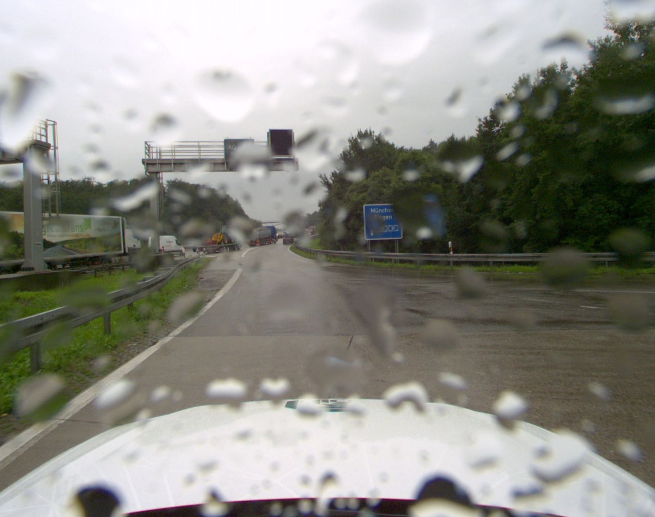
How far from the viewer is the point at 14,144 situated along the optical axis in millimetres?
17208

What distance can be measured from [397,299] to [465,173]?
40.3 m

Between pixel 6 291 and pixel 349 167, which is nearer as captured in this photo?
pixel 6 291

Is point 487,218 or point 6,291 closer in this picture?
point 6,291

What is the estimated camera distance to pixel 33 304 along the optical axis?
901 cm

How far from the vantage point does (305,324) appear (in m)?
7.80

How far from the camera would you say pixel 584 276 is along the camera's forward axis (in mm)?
17032

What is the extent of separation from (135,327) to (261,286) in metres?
7.10

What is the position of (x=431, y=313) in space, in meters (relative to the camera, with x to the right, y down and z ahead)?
(2.04, 1.06, 8.71)

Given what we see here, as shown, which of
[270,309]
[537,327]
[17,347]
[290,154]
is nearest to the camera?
[17,347]

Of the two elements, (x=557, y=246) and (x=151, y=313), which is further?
(x=557, y=246)

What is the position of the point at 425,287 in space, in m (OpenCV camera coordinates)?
(2.98, 0.87, 13.48)

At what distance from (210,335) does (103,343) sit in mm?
1533

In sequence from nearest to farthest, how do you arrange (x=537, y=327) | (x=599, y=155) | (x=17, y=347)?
(x=17, y=347) → (x=537, y=327) → (x=599, y=155)

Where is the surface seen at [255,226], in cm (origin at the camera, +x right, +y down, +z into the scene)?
(-1326, -593, 7821)

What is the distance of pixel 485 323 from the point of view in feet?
25.0

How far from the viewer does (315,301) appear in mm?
10506

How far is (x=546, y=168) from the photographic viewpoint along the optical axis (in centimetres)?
3283

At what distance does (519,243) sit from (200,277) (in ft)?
93.6

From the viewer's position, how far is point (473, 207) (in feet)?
131

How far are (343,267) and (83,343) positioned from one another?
2240 cm

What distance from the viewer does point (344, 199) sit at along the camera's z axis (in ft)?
140

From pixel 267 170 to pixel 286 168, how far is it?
1148mm
